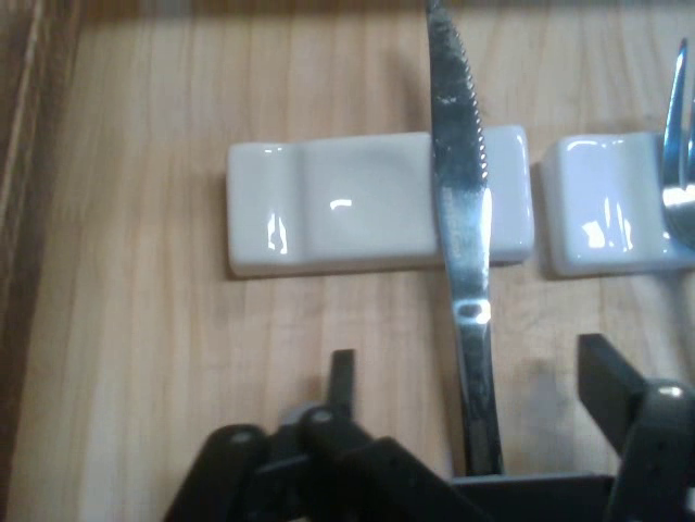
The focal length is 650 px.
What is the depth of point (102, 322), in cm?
23.0
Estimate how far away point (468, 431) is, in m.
0.20
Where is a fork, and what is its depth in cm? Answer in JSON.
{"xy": [677, 160], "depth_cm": 21.0}
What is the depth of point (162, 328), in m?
0.23
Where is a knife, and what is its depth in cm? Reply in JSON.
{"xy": [459, 182], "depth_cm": 21.6}
